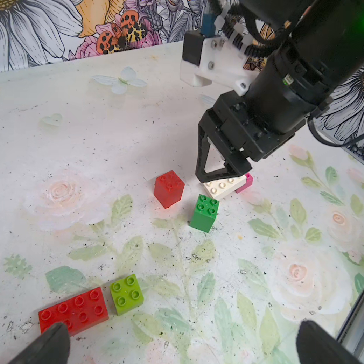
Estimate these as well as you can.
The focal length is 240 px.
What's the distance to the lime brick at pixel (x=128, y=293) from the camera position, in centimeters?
Looks like 26.4 centimeters.

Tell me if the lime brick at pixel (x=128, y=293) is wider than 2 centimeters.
Yes.

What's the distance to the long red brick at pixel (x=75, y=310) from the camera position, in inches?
It's roughly 9.7 inches from the lens.

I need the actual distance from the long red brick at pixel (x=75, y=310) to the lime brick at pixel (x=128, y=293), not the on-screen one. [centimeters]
Close to 5.4 centimeters.

